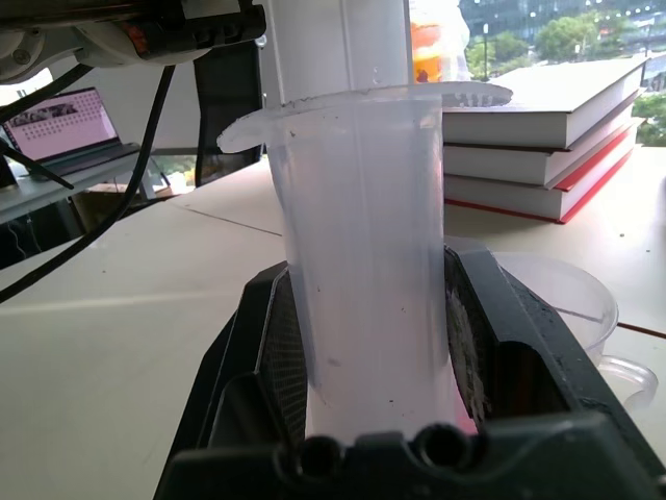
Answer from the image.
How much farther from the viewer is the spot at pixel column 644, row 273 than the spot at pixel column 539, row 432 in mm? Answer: 248
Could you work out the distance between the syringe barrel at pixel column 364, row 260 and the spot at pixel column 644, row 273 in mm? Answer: 317
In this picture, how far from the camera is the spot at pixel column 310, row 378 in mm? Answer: 92
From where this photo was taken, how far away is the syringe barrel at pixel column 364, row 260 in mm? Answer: 82
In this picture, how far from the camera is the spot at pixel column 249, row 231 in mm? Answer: 500
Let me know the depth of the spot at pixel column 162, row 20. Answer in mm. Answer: 118
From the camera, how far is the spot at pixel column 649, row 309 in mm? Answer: 266
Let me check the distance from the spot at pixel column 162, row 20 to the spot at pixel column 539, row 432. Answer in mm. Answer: 134
